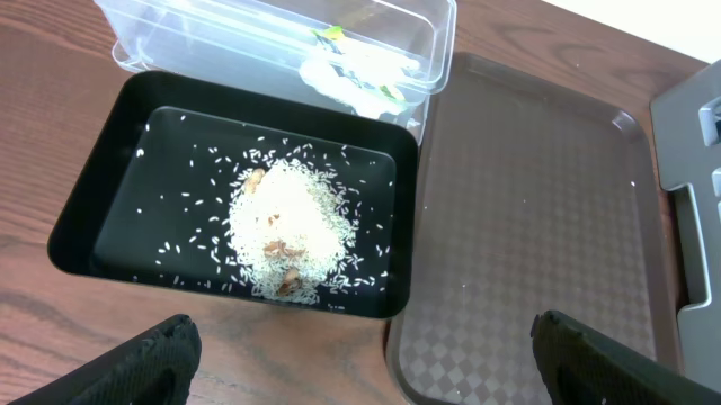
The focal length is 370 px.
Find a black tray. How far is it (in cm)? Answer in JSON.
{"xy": [181, 116], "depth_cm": 35.7}
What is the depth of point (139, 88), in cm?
32.6
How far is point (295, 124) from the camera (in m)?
0.37
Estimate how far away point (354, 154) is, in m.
0.38
